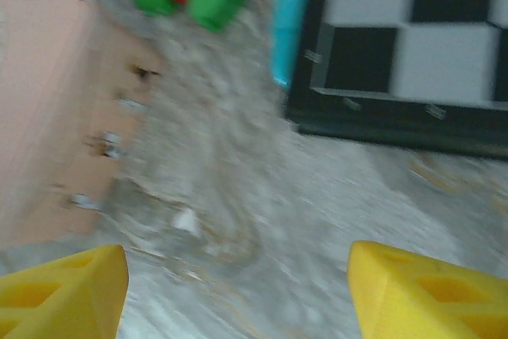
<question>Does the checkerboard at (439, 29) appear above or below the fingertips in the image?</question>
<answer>above</answer>
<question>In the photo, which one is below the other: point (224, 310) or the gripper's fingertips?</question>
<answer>point (224, 310)</answer>
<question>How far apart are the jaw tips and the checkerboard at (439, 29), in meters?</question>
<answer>roughly 0.157 m</answer>
